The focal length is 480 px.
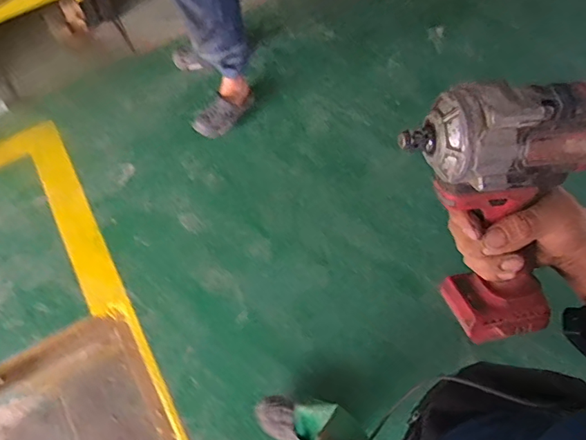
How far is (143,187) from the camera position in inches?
68.90

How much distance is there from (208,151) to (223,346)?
739mm

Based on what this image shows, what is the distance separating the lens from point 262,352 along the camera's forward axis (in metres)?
1.51

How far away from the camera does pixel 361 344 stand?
1.50m

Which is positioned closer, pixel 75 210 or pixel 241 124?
pixel 75 210

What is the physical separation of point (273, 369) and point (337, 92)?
43.46 inches

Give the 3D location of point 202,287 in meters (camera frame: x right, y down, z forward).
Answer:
(-0.301, 0.223, 1.596)

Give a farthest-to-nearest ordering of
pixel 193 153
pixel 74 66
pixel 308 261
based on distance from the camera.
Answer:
pixel 74 66 → pixel 193 153 → pixel 308 261

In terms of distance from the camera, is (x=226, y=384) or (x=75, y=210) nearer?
(x=226, y=384)

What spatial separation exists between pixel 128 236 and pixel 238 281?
417 mm

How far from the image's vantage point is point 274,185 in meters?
1.75

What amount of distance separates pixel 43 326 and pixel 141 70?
3.495 feet

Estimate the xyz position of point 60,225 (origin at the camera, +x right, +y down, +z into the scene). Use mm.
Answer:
(-818, 18, 1704)

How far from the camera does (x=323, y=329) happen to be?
1.53 metres

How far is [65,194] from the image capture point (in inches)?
69.29

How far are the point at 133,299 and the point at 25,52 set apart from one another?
3.967 ft

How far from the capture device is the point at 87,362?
1.61 m

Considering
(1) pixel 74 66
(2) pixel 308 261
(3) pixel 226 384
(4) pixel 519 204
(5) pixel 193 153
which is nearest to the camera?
(4) pixel 519 204

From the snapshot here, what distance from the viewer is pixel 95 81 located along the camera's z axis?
1960 millimetres

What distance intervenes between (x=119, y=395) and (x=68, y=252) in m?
0.51

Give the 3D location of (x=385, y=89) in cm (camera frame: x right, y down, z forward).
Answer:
(38.5, -54.3, 199.7)

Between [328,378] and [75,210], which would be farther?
[75,210]

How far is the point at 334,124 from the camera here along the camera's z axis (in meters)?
1.89
